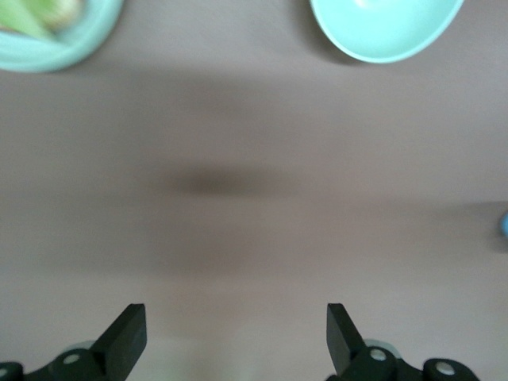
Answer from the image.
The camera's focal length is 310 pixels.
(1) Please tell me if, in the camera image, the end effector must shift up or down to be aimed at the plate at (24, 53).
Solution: Up.
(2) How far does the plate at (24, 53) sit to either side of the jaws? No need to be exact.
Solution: Left 20 cm.
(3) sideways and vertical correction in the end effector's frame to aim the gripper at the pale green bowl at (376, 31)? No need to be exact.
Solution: Right 13 cm; up 21 cm.
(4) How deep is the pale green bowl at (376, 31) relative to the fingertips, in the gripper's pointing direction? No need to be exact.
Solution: 15 cm.
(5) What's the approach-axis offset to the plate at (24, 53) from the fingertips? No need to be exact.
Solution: 13 cm.
